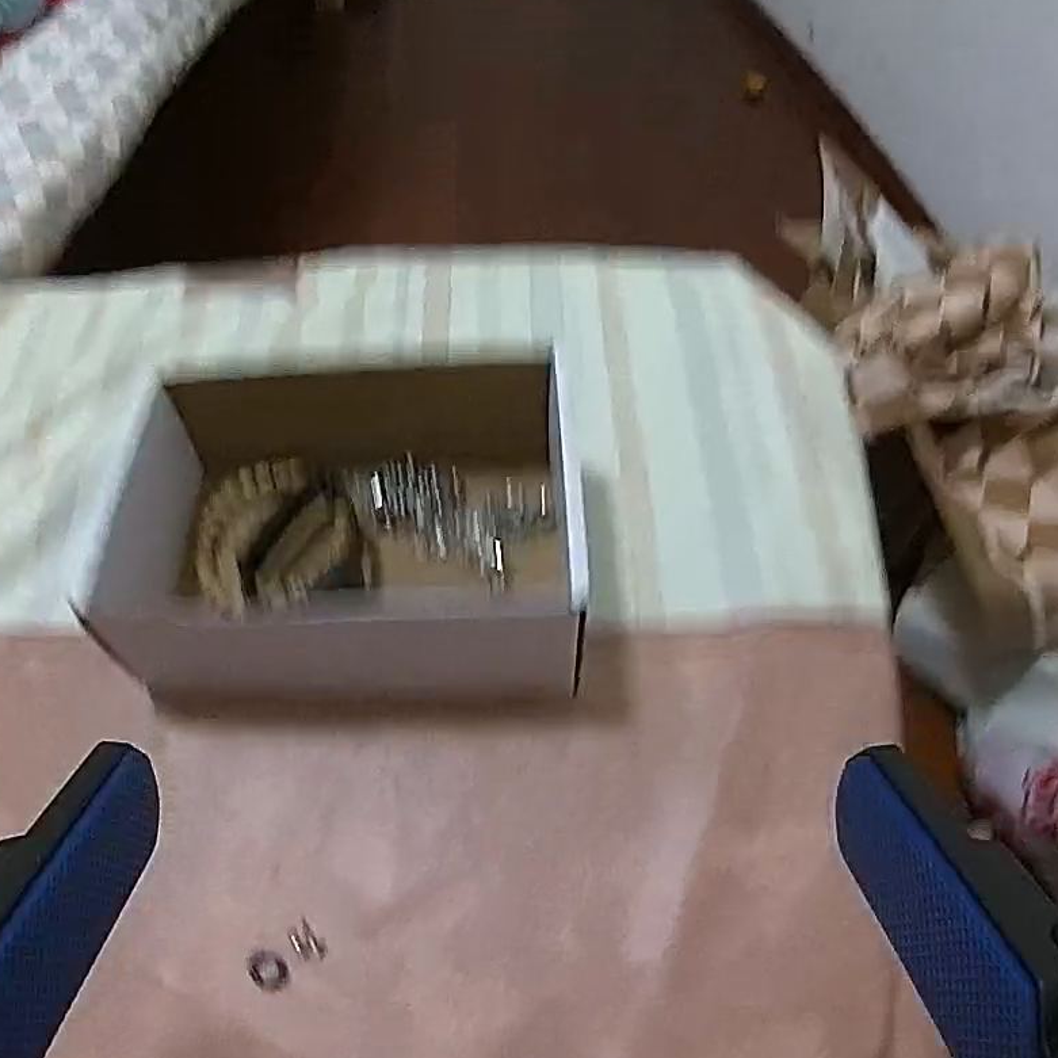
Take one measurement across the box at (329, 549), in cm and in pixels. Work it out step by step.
True size ~ 13.8 cm
Edges: (325, 368), (334, 698)
Size in pixels = sqrt((334 - 325)**2 + (698 - 368)**2) = 330 px
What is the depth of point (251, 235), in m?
1.293
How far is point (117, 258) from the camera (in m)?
1.284
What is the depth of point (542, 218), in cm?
128.3
